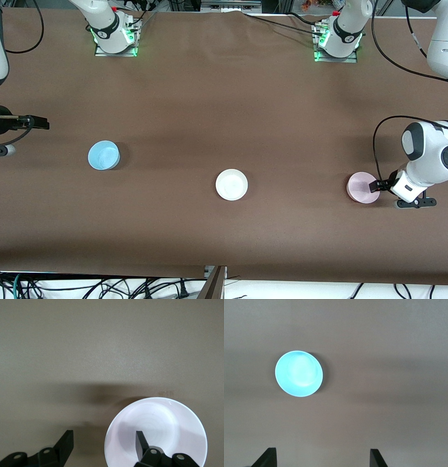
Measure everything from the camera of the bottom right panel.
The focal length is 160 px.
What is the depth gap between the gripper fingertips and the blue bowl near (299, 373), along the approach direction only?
About 29.2 cm

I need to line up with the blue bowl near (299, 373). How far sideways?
Left: 8.6 cm

